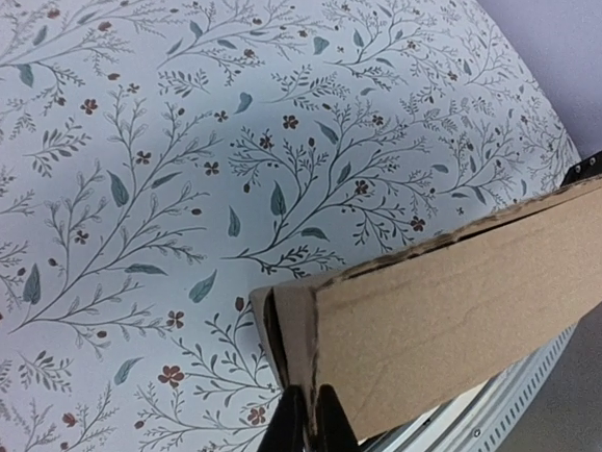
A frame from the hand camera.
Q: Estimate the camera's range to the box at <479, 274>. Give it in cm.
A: 12.8
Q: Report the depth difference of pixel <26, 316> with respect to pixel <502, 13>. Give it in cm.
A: -35.0
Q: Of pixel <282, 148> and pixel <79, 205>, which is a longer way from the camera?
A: pixel <282, 148>
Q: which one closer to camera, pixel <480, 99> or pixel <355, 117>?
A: pixel <355, 117>
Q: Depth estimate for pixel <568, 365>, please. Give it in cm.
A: 39.8
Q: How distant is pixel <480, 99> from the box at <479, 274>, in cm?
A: 43.8
